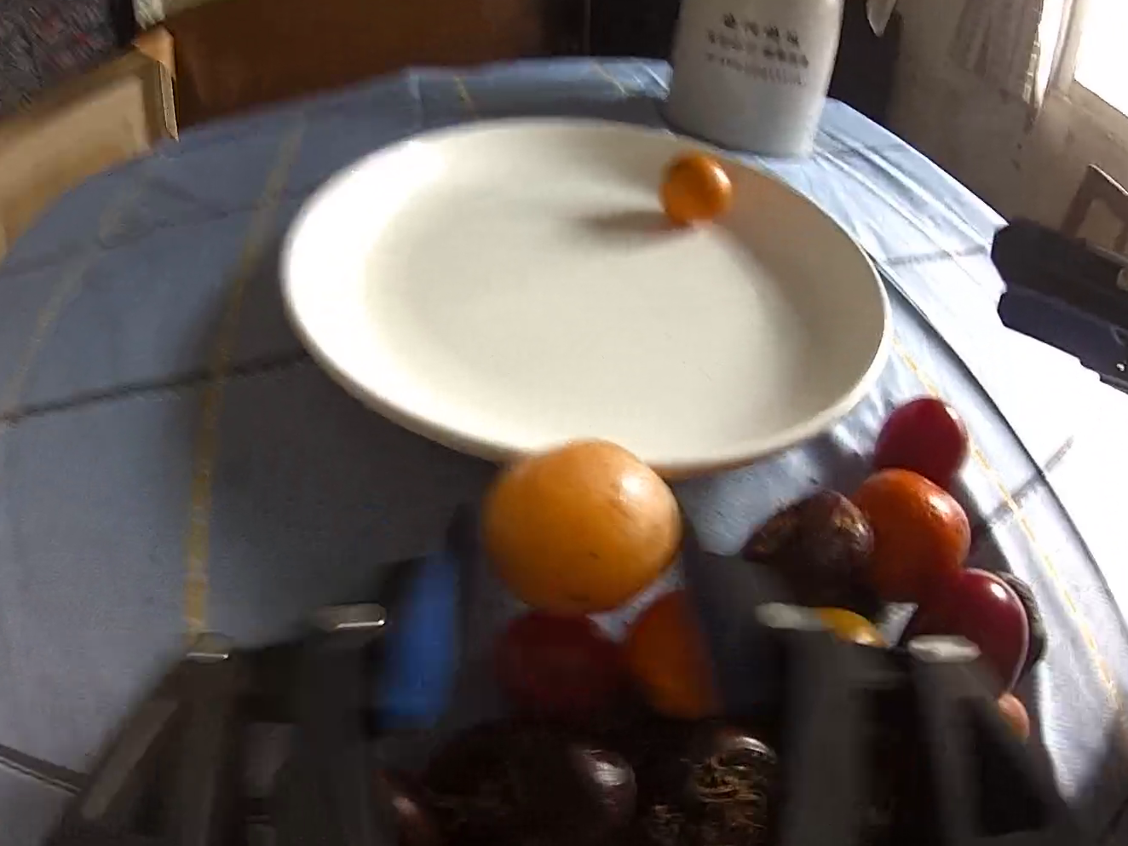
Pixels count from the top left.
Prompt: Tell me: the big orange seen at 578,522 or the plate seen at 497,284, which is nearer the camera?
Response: the big orange

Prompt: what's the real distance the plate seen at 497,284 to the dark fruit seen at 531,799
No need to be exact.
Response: about 8 inches

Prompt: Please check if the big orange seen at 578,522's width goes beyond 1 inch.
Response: yes

